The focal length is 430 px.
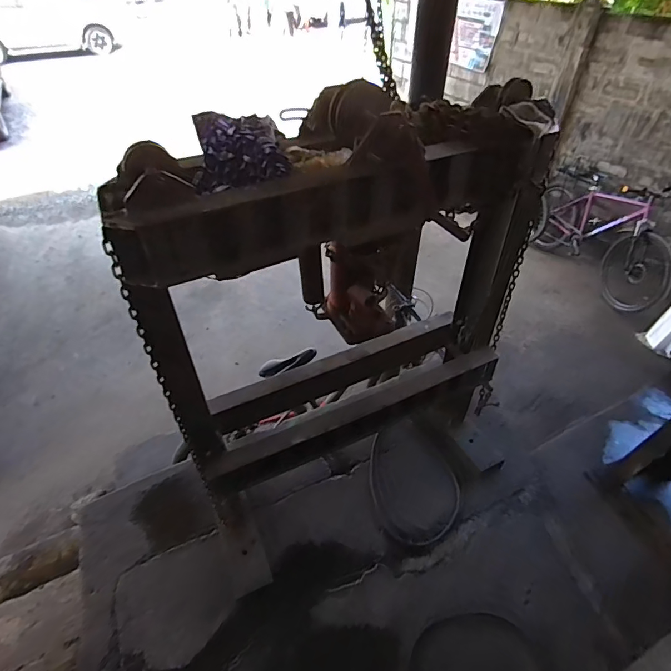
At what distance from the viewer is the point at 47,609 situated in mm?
1884

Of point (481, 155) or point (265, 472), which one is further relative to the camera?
point (265, 472)

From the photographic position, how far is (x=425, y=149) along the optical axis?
863 millimetres

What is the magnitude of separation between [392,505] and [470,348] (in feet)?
2.299

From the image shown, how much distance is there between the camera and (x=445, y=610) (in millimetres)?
1478

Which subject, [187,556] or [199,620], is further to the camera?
[187,556]

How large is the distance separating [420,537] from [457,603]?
23.7 centimetres

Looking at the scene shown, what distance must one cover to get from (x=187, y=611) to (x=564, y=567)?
1.344 metres

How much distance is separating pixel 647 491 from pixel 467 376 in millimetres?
1081

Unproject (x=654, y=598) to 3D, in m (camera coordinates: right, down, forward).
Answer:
(1.074, 0.886, 1.495)

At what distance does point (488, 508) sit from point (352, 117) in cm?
156.2

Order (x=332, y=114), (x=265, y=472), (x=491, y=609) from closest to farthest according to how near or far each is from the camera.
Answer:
(x=332, y=114) < (x=265, y=472) < (x=491, y=609)

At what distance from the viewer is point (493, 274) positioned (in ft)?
4.480

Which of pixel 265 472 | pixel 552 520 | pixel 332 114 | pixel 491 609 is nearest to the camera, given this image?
pixel 332 114

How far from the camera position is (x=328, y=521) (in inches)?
66.29

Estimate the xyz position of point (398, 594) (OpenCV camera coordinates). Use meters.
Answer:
(0.216, 0.896, 1.517)

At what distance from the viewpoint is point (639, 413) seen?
2196 millimetres

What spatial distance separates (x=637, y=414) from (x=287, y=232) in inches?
86.42

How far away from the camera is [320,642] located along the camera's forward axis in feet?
4.580

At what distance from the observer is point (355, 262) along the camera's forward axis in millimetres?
999

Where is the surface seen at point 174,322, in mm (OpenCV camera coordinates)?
(-381, -31, 1004)

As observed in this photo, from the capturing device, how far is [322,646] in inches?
54.70

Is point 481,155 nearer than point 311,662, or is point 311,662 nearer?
point 481,155
